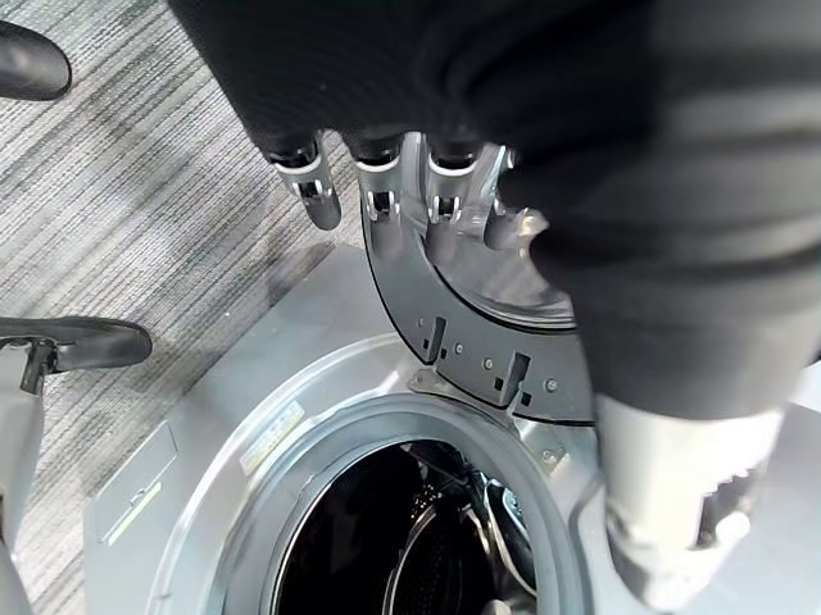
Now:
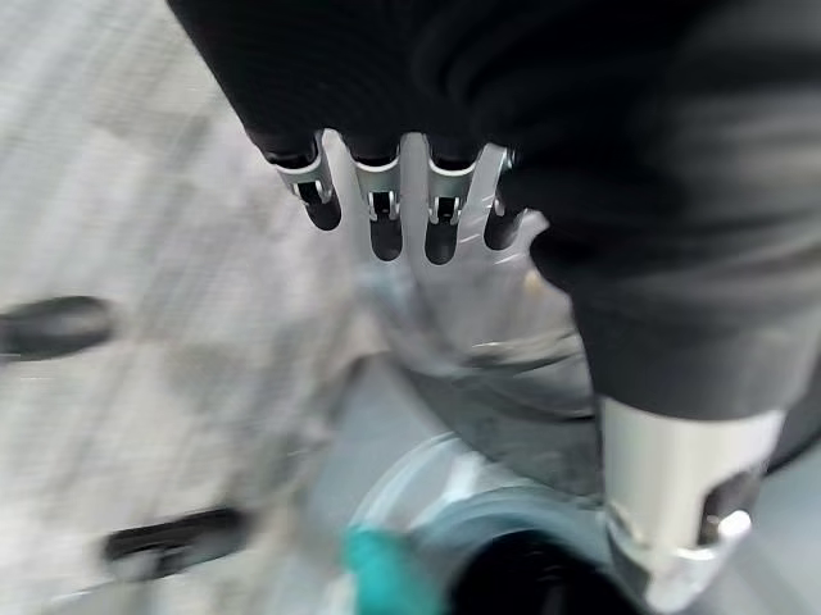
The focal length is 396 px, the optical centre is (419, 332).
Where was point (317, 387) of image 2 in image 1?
[270, 257]
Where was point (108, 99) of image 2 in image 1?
out of view
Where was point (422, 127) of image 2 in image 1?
on the gripper
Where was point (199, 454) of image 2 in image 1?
[122, 270]
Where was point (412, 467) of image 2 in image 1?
[345, 354]
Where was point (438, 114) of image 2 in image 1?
on the gripper
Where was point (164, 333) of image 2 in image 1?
[127, 125]
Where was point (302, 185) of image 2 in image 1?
on the gripper
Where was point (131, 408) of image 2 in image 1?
[63, 189]
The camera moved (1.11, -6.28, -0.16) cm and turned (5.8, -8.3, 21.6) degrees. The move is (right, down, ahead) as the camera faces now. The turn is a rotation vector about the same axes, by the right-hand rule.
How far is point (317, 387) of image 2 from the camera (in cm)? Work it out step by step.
In image 1: (270, 257)
Lens distortion: small
With the camera's turn undone = (270, 257) rotated by (-5.8, 8.3, -21.6) degrees = (323, 346)
Parallax in y = 346 - 387 = -41 px
Pixels from centre = 346 - 332 = 14 px
Depth = (focal length * move down - pixels from centre * move ahead) / parallax = (396 * (-6.28) - 14 * (-0.16)) / (-41) = (-2486.88 - (-2.24)) / (-41) = -2484.64 / (-41) = 60.6 cm
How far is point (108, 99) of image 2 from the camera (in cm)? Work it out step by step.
In image 1: out of view, so can't triangulate
Depth by eye ≈ 46.4 cm
